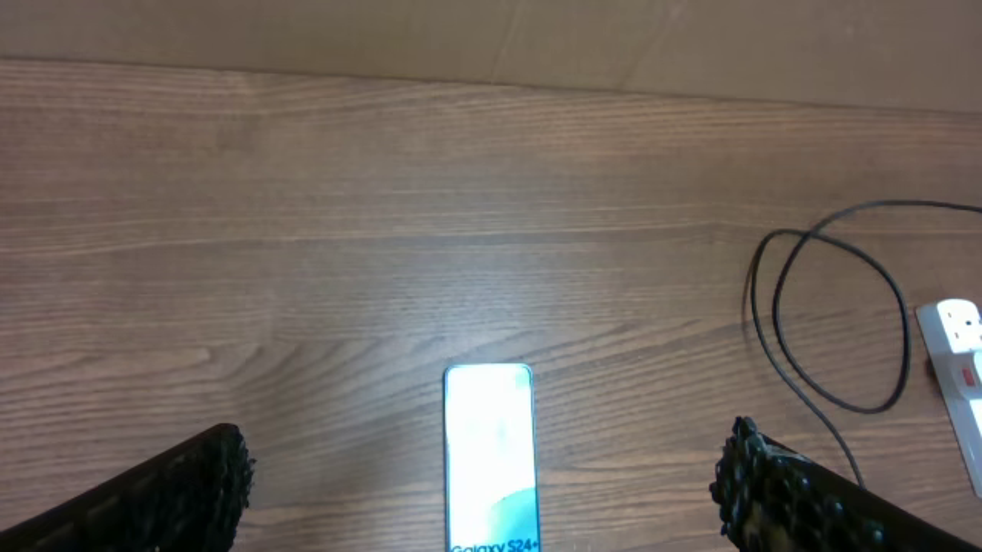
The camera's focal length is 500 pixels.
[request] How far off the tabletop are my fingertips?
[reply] 33.5 cm
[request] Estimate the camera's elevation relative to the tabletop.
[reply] 43.3 cm
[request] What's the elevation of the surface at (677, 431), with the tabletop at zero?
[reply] 0.0 cm
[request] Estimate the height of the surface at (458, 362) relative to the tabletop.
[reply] 0.0 cm
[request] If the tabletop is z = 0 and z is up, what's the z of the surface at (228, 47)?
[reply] 2.7 cm
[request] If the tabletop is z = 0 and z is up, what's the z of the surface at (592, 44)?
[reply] 6.5 cm
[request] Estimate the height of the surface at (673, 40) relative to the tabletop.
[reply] 7.9 cm
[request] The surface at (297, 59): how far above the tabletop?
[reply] 2.0 cm
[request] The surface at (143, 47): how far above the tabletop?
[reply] 2.2 cm
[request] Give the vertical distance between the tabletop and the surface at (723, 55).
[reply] 6.6 cm
